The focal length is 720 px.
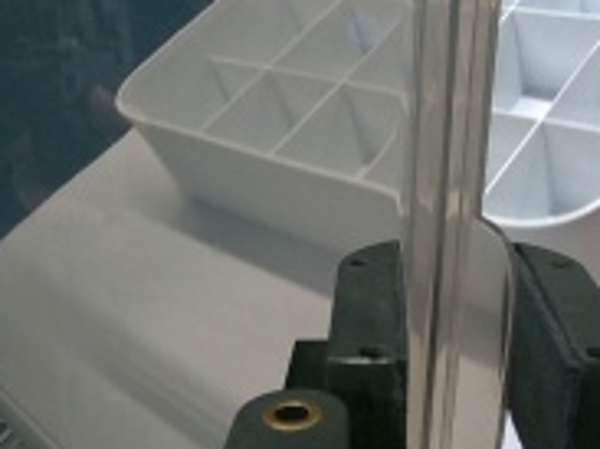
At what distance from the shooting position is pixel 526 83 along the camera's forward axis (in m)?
0.405

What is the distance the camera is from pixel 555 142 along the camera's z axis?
1.020 feet

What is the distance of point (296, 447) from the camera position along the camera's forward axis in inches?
2.53

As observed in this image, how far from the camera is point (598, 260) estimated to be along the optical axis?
25.4cm
